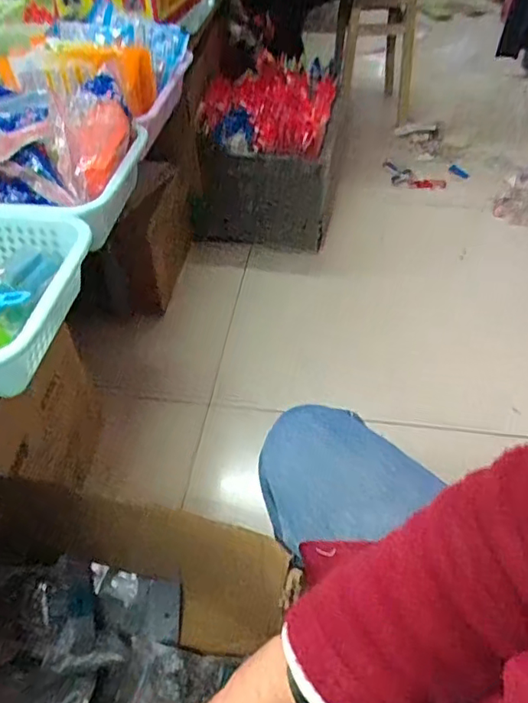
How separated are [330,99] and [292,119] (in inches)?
13.08

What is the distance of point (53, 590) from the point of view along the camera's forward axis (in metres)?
0.754

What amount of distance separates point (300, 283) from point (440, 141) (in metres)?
0.822

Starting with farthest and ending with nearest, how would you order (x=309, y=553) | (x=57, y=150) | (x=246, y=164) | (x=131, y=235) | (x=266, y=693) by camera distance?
1. (x=246, y=164)
2. (x=131, y=235)
3. (x=57, y=150)
4. (x=309, y=553)
5. (x=266, y=693)

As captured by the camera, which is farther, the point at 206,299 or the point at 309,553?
the point at 206,299

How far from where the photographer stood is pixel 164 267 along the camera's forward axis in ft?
4.271

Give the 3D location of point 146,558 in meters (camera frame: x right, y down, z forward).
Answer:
(-0.165, 0.293, 0.782)

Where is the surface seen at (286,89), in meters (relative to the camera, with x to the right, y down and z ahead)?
(0.065, -0.762, 1.610)

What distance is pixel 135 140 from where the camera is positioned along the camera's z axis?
739 millimetres

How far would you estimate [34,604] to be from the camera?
743 millimetres

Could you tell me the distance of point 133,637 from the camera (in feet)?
2.485

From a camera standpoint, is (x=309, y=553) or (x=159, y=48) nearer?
(x=309, y=553)

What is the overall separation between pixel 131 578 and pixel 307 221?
3.302ft

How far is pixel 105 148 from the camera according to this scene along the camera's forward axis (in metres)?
0.671

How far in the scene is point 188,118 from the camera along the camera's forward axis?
1.322 m

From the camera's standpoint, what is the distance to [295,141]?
1.359 metres

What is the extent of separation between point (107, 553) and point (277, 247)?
101.8cm

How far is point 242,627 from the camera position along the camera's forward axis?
788 mm

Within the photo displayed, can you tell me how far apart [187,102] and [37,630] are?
44.51 inches

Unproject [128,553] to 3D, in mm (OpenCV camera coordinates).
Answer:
(-191, 285, 781)

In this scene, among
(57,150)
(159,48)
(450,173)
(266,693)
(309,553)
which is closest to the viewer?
(266,693)

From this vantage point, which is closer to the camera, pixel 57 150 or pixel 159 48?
pixel 57 150

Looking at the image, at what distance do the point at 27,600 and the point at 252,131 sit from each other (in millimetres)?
1162
